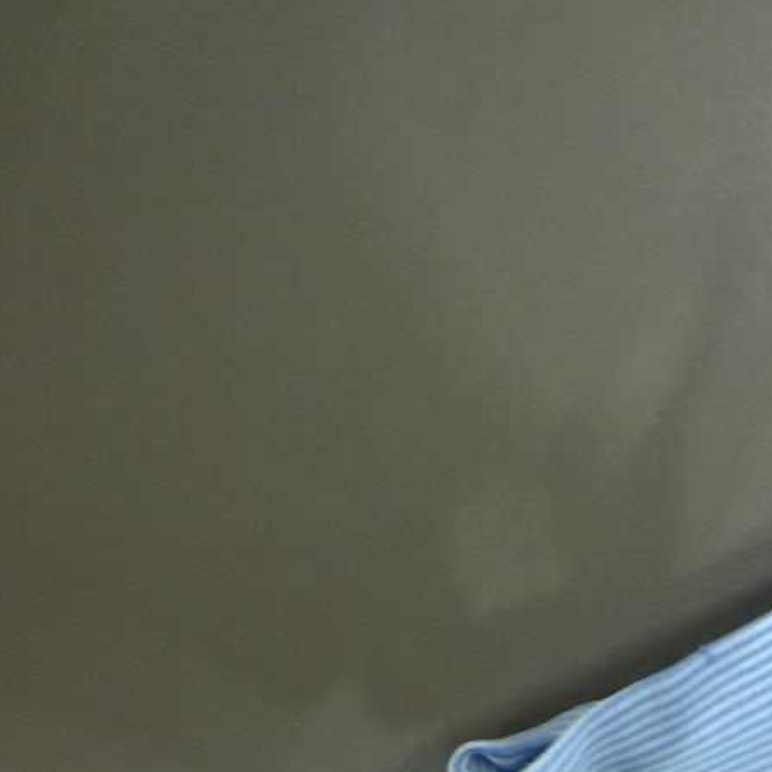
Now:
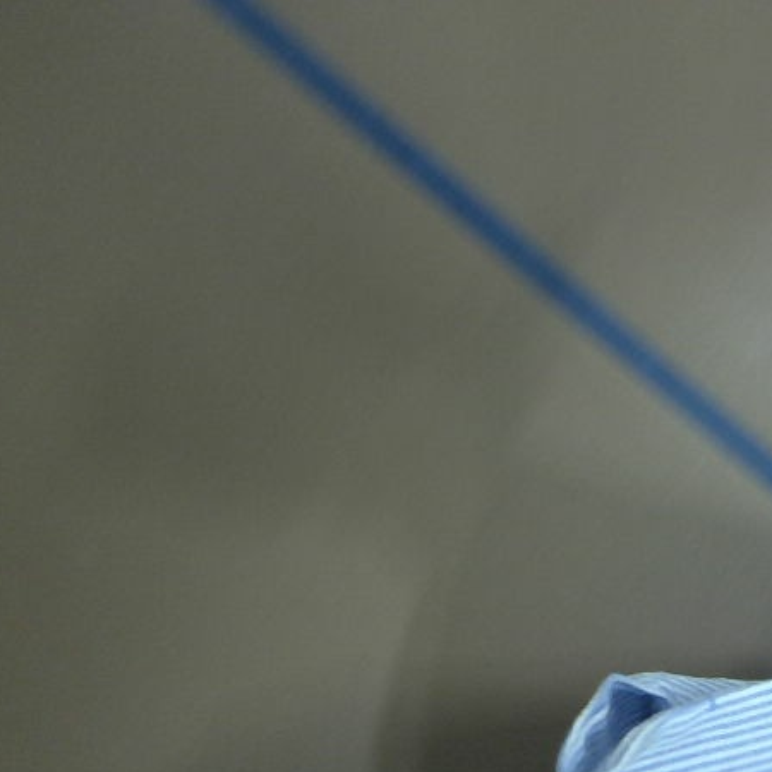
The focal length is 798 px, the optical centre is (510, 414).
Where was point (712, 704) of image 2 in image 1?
moved
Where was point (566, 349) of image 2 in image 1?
out of view
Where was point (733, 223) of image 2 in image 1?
out of view
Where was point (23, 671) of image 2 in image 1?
out of view
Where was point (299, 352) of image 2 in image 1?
out of view
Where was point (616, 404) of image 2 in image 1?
out of view
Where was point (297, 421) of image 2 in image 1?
out of view
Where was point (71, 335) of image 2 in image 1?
out of view
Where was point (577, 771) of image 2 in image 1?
moved
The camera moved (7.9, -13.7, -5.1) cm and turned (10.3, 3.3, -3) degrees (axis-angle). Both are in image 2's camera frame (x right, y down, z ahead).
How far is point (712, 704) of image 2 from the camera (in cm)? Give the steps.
Same point in image 1: it moved, so can't triangulate
Depth ~ 21.0 cm
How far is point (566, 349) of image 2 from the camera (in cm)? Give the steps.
Same point in image 1: out of view, so can't triangulate
Depth ~ 24.5 cm
